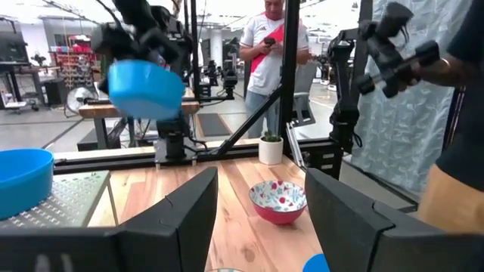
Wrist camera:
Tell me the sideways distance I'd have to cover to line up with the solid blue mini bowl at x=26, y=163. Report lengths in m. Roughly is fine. Around 0.33 metres left.
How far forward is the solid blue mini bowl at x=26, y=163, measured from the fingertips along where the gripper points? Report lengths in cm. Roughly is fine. The solid blue mini bowl at x=26, y=163 is 22 centimetres ahead.
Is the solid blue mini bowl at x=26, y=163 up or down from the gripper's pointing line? To aim directly at the solid blue mini bowl at x=26, y=163, the end effector must shift, in its own frame, down.
